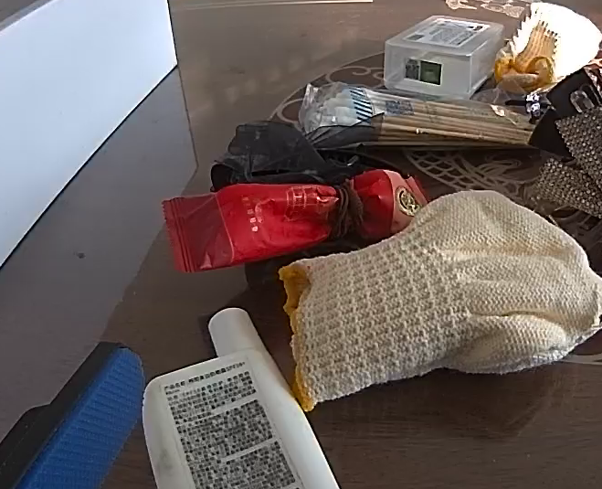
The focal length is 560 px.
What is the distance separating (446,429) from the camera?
0.176 meters

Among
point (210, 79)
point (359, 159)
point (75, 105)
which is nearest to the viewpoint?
point (359, 159)

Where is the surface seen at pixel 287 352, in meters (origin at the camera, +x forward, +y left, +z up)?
(0.210, 0.006, -0.040)

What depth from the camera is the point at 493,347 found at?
0.167 metres

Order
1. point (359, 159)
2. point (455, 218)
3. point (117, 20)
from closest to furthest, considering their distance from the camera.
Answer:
1. point (455, 218)
2. point (359, 159)
3. point (117, 20)

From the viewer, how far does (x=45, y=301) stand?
0.792 ft

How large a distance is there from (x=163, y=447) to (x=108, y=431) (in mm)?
73

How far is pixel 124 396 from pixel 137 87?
324 millimetres

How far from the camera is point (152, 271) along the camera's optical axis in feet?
0.824

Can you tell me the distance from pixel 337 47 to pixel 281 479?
1.207 feet

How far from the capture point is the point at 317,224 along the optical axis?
228mm

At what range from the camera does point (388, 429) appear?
179mm

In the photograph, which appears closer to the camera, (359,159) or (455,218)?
(455,218)

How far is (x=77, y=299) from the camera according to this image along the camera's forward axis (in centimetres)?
24.1

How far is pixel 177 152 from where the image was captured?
13.00 inches

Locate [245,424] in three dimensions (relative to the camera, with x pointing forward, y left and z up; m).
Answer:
(0.167, 0.018, -0.055)

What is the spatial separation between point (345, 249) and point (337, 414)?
3.03 inches

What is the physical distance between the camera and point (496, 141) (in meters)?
0.282

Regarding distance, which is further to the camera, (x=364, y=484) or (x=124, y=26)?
(x=124, y=26)

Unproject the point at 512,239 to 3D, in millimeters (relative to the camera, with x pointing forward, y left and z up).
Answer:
(188, -73, 1)

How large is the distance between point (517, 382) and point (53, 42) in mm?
280

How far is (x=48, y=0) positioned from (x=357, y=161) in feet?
0.630

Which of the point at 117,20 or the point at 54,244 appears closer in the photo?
the point at 54,244
